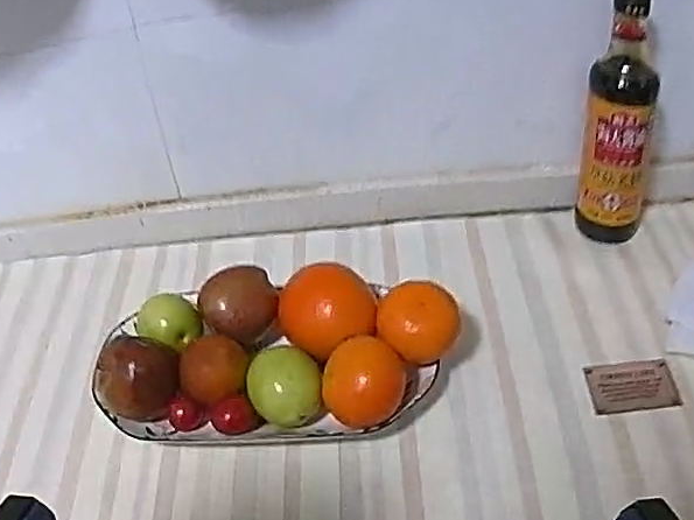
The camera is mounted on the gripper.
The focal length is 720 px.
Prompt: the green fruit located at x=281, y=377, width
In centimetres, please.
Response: 5.2 cm

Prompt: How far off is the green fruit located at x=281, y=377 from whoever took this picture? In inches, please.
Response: 19.8 in

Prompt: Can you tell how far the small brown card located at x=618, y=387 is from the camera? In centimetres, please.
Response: 53.1 cm

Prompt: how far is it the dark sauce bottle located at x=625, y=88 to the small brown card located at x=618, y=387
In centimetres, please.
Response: 24.4 cm

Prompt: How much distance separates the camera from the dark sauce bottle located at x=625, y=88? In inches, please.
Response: 21.3 in

